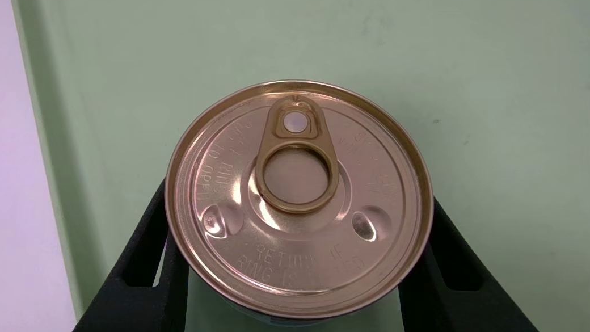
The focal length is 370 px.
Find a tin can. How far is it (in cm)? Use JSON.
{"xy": [298, 192], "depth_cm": 8.8}
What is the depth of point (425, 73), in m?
0.153
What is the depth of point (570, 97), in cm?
14.6
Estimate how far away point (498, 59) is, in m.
0.153
